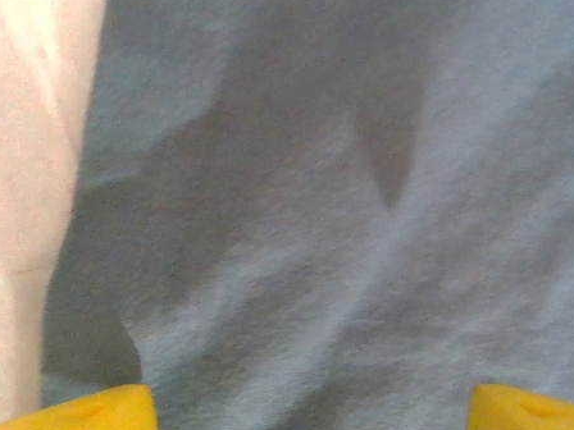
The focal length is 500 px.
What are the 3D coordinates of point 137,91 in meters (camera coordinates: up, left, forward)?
(0.023, 0.028, 0.095)

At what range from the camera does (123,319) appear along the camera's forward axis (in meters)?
0.100

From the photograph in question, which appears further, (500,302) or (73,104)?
(500,302)

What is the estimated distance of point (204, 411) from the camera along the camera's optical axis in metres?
0.106

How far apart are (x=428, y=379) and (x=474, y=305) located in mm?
20

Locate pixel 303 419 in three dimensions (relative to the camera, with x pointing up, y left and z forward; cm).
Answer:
(-4.5, -0.4, 11.1)

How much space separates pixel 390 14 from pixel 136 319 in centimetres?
8.0

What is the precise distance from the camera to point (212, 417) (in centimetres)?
10.7

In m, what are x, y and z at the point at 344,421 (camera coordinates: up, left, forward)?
(-0.047, -0.013, 0.113)

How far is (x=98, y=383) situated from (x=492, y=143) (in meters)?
0.098

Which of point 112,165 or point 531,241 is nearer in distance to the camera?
point 112,165

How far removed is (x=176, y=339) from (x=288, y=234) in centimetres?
3.1

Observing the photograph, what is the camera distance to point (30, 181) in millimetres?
93

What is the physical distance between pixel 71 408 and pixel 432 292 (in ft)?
0.248

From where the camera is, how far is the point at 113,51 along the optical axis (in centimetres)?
9.3

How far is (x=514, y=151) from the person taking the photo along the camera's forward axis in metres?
0.112

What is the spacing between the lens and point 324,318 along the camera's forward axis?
0.108 m

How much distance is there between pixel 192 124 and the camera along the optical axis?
9.7cm

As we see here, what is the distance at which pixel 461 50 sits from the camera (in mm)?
106

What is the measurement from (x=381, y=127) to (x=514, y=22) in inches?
1.50

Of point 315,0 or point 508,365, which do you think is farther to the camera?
point 508,365
